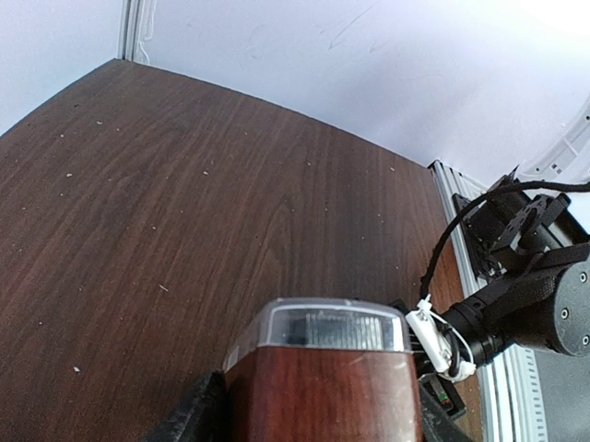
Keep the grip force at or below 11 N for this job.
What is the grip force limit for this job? The grip force limit is 11 N.
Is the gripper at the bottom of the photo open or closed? Partly open, fingers around an object
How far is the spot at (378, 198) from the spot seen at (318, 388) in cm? roughly 43.0 cm
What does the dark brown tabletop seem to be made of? Wood or wood-look laminate
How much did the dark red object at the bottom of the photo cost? Can't tell from the photo
